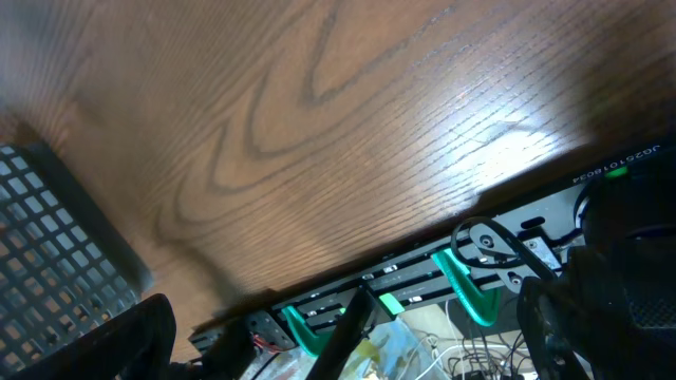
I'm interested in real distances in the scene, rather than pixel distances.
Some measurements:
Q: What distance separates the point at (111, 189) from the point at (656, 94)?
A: It's about 64.8 cm.
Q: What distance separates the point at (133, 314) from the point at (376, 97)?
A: It's about 23.1 cm.
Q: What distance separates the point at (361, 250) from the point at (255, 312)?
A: It's about 20.9 cm.
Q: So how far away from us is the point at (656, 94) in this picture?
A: Depth: 19.3 cm.
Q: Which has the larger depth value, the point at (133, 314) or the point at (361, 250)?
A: The point at (361, 250) is deeper.
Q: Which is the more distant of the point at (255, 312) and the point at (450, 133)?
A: the point at (255, 312)
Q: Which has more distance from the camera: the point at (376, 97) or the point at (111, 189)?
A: The point at (111, 189).
